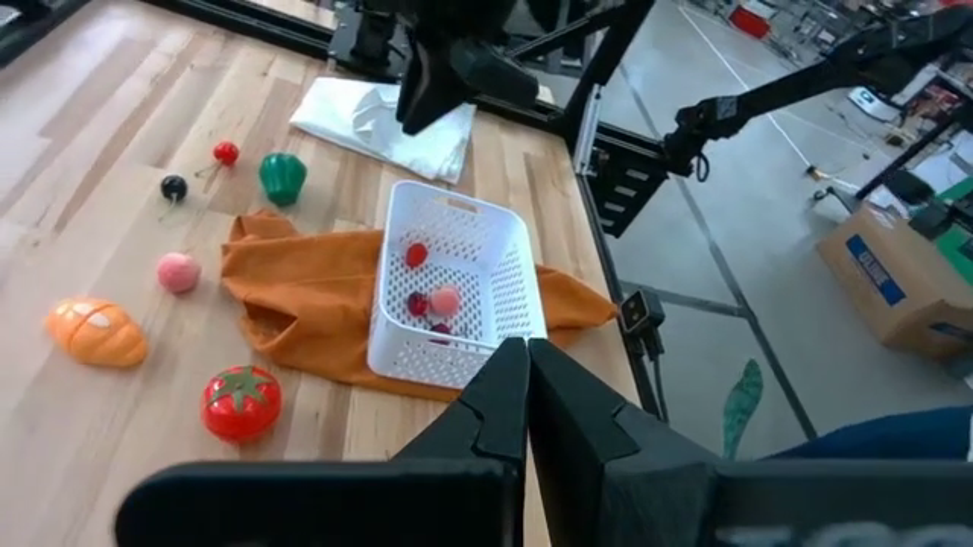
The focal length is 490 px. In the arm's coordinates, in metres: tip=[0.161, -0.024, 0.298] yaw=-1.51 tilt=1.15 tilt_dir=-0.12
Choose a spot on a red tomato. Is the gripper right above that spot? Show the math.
Red tomato: pixel (240, 394)
Spot straight below the gripper: below the picture
Gap right in the picture ≈ -0.097 m
Gap up in the picture ≈ 0.119 m
Picture right, in the arm's axes = (cos(yaw), sin(yaw)) = (cos(-1.51), sin(-1.51)) = (0.061, -0.998)
Picture up, in the arm's axes = (-sin(yaw), cos(yaw)) = (0.998, 0.061)
Move = gap right × picture right + gap up × picture up = -0.097 × (0.061, -0.998) + 0.119 × (0.998, 0.061) = (0.113, 0.104) m
New position = tip + move = (0.161, -0.024) + (0.113, 0.104) = (0.274, 0.080) m
Distance to move = √(0.113² + 0.104²) = 0.154 m
Lined up (within 0.02 m)? 0.154 ≥ 0.02, so no
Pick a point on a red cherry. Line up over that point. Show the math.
Red cherry: pixel (417, 251)
Spot straight below the gripper: below the picture
Gap right in the picture ≈ 0.016 m
Gap up in the picture ≈ 0.334 m
Picture right, in the arm's axes = (cos(yaw), sin(yaw)) = (cos(-1.51), sin(-1.51)) = (0.061, -0.998)
Picture up, in the arm's axes = (-sin(yaw), cos(yaw)) = (0.998, 0.061)
Move = gap right × picture right + gap up × picture up = 0.016 × (0.061, -0.998) + 0.334 × (0.998, 0.061) = (0.334, 0.004) m
New position = tip + move = (0.161, -0.024) + (0.334, 0.004) = (0.495, -0.020) m
Distance to move = √(0.334² + 0.004²) = 0.334 m
Lined up before moving (within 0.02 m)? 0.334 ≥ 0.02, so no
